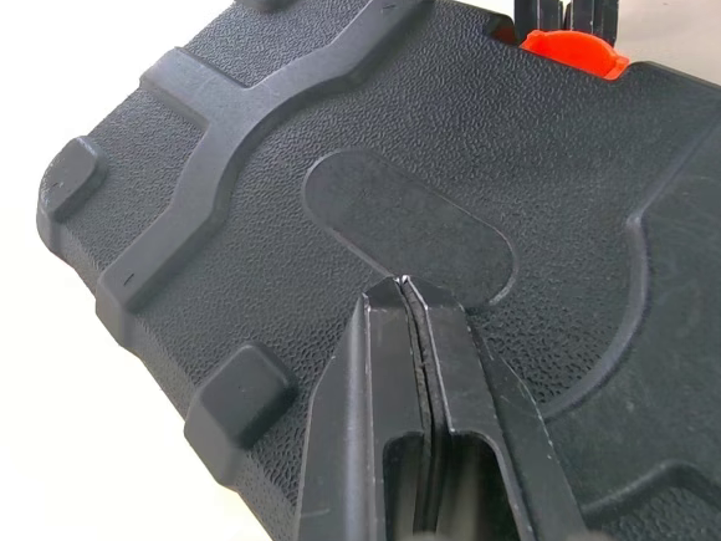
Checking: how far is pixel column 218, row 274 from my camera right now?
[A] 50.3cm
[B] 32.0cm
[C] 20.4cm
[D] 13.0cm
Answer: [D]
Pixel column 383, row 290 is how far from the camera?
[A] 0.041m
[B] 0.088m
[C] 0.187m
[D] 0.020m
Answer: [B]
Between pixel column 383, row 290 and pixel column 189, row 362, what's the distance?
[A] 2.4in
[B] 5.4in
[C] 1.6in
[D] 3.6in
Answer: [A]
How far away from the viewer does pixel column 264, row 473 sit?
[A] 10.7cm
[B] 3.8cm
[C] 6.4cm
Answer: [A]
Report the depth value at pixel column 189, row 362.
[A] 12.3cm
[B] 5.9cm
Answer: [A]
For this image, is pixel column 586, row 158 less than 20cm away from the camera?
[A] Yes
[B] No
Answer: [A]
